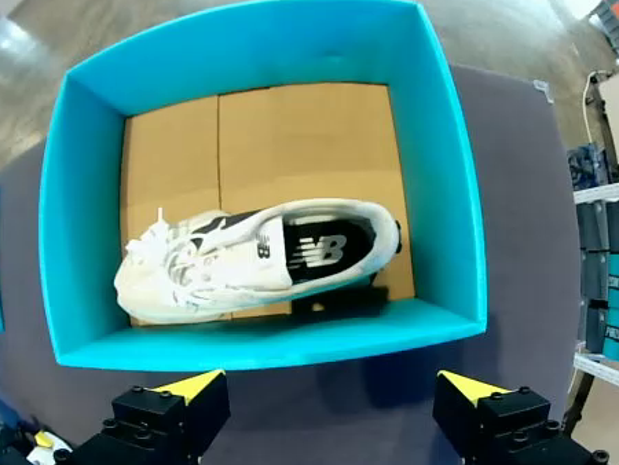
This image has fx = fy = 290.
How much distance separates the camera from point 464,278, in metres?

0.198 metres.

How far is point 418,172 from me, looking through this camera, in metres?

0.275 metres.

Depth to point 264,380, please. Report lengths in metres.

0.307 metres.

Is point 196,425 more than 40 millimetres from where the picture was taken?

Yes.

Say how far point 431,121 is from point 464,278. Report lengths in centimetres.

14.0 centimetres.

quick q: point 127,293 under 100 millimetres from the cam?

No.

